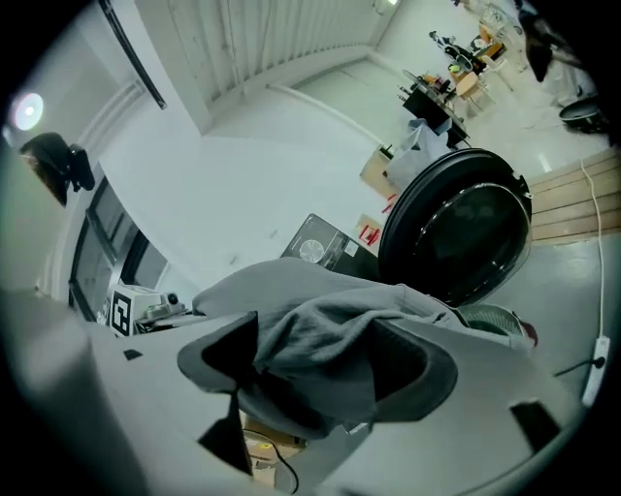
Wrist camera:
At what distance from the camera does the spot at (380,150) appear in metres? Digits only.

1.40

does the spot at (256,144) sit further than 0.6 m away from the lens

yes

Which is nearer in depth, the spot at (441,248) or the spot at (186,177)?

spot at (441,248)

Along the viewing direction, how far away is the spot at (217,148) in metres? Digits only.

1.18

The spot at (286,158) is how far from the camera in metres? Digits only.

1.27

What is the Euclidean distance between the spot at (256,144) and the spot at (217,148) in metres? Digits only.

0.41

